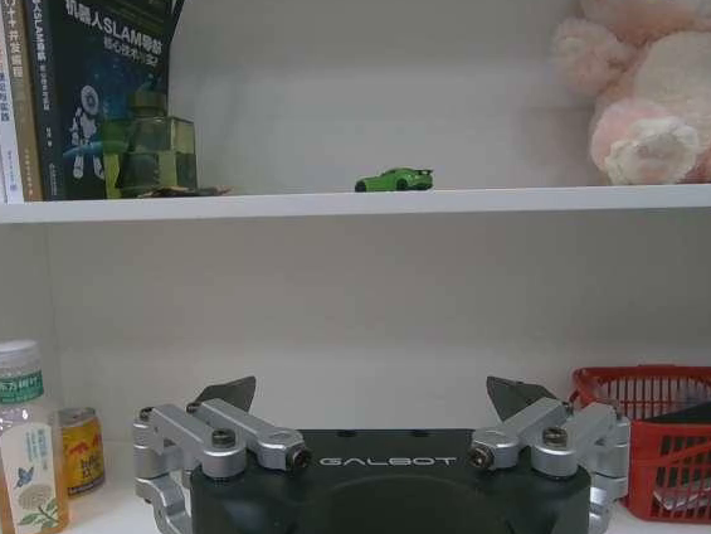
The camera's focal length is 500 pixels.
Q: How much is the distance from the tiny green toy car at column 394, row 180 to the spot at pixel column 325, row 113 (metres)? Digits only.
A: 0.210
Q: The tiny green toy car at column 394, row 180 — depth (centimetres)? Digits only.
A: 47.8
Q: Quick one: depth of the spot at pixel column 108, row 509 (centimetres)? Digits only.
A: 54.9
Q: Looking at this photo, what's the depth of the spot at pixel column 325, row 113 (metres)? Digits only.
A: 0.637
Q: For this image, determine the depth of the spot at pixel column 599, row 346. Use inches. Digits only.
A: 25.8
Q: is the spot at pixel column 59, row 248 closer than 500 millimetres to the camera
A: no
